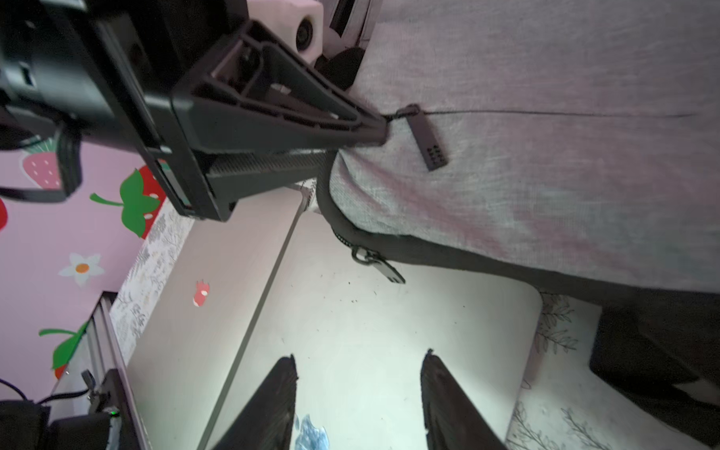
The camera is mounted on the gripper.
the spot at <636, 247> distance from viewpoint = 88 mm
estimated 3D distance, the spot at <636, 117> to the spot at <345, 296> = 199 mm
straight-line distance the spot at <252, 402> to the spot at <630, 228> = 128 mm
